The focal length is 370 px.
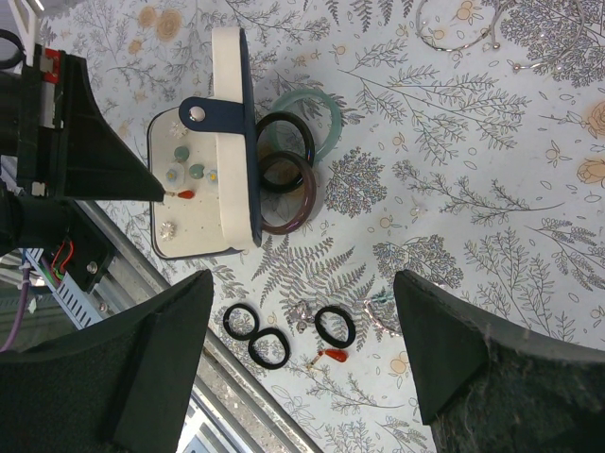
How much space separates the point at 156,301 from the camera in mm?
107

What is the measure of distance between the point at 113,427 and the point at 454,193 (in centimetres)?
28.7

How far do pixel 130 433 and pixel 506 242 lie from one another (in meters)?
0.283

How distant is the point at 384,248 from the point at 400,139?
0.096 meters

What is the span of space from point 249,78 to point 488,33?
199mm

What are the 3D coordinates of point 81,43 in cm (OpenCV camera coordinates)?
(-30.7, -25.6, 50.1)

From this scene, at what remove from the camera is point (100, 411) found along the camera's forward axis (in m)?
0.069

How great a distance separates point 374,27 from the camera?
0.338m

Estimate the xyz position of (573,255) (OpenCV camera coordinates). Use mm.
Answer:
(195, 18, 267)

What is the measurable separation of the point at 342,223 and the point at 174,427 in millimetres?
251

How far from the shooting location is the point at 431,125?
312mm

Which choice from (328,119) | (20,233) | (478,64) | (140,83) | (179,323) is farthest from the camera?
(140,83)

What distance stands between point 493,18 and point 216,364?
15.98 inches

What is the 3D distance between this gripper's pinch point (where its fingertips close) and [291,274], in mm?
206

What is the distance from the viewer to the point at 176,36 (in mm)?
433

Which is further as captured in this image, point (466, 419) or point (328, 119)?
point (328, 119)

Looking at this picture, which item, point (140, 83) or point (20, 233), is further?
point (140, 83)

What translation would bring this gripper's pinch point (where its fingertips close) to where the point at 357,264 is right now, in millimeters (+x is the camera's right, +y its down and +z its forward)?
(47, 12, 180)

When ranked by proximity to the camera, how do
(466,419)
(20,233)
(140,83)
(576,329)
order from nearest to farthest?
(466,419)
(576,329)
(20,233)
(140,83)

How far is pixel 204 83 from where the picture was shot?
1.350 ft

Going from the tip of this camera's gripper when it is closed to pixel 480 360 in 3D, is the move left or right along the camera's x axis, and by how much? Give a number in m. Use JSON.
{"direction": "right", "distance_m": 0.037}

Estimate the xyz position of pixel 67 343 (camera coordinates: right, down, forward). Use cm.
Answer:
(-4.9, 2.3, 7.6)

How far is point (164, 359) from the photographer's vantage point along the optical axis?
0.324ft

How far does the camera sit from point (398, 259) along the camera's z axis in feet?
1.036

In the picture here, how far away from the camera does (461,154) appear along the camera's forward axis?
30.1 cm

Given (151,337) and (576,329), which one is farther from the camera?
(576,329)

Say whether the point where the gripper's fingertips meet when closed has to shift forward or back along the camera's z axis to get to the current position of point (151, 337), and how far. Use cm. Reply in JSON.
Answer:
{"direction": "back", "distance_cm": 5.9}
